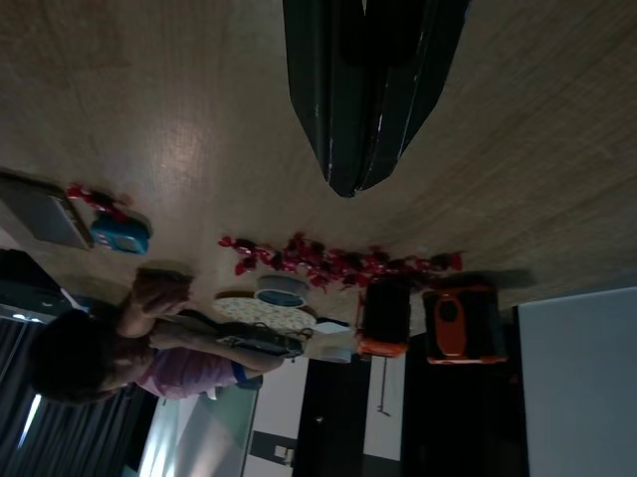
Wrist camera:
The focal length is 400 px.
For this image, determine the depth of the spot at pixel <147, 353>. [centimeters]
approximately 88.4 cm
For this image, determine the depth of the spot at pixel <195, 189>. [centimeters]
approximately 35.9 cm
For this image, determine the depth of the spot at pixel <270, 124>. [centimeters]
approximately 26.5 cm
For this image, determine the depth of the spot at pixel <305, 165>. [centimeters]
approximately 30.3 cm
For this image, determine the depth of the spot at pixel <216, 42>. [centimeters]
approximately 21.2 cm
